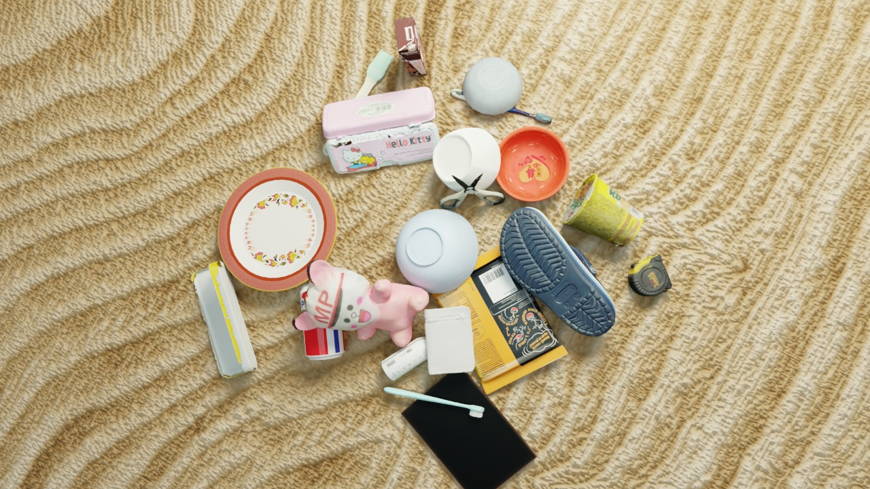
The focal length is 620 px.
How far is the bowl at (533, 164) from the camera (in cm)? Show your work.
Endpoints: (532, 126), (532, 202)
Real size ≈ 13.2 cm
Size in pixels = 202 - 126 = 76 px
Distance from the camera = focal length · real size / size in pixels = 620 · 13.2 / 76 = 107.7 cm
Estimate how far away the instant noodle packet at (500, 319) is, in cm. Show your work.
Endpoints: (478, 257), (538, 369)
Real size ≈ 22.3 cm
Size in pixels = √((538 - 478)² + (369 - 257)²) = 127 px
Distance from the camera = focal length · real size / size in pixels = 620 · 22.3 / 127 = 108.9 cm
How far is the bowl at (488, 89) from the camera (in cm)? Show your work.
Endpoints: (461, 88), (522, 88)
Real size ≈ 10.6 cm
Size in pixels = 522 - 461 = 61 px
Distance from the camera = focal length · real size / size in pixels = 620 · 10.6 / 61 = 107.7 cm
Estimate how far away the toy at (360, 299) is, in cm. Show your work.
Endpoints: (307, 270), (427, 304)
Real size ≈ 21.0 cm
Size in pixels = √((427 - 307)² + (304 - 270)²) = 125 px
Distance from the camera = focal length · real size / size in pixels = 620 · 21.0 / 125 = 104.2 cm
